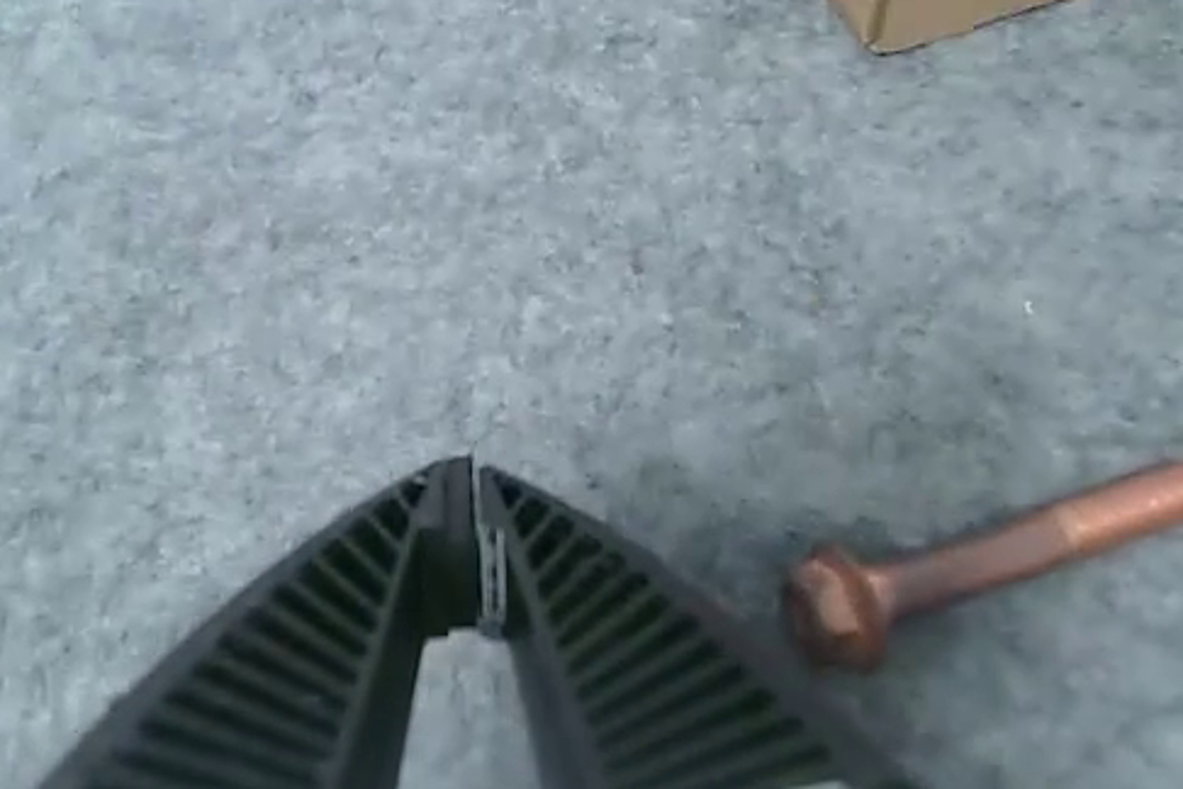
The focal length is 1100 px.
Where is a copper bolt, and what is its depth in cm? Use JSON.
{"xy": [845, 602], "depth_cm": 16.5}
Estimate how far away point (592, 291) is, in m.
0.216
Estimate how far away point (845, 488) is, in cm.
19.2
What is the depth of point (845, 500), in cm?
19.1
